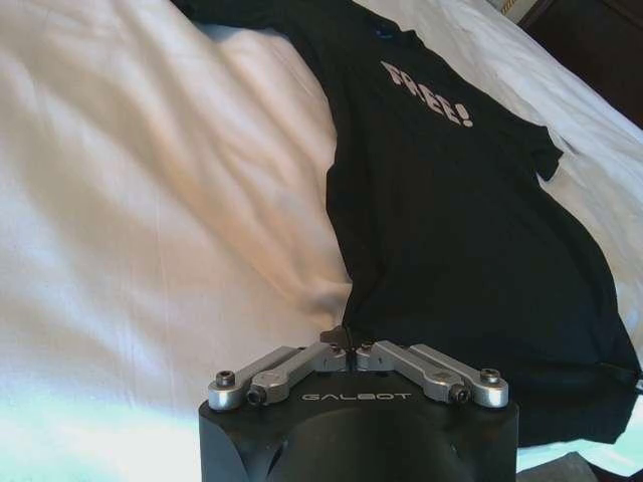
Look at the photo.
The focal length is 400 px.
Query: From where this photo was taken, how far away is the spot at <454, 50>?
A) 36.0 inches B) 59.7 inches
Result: A
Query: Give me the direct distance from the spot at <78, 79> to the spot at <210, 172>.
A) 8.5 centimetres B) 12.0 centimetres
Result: A
